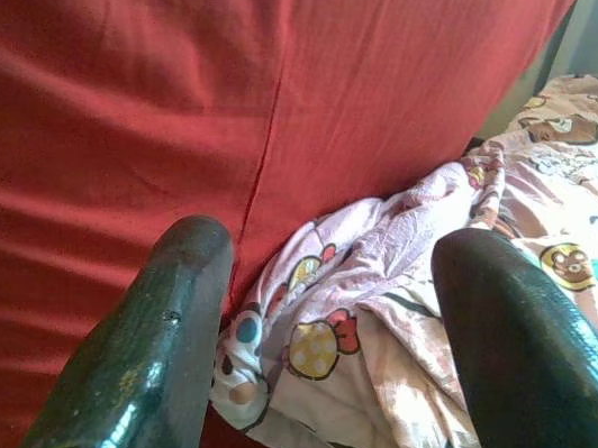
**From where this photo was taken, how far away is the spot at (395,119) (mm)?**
564 mm

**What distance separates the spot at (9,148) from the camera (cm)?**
23.1 cm

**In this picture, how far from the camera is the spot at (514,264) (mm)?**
78 mm

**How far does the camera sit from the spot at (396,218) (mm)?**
630 mm

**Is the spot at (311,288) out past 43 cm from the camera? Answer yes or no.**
Yes

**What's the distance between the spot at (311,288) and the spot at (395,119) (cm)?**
23.5 cm

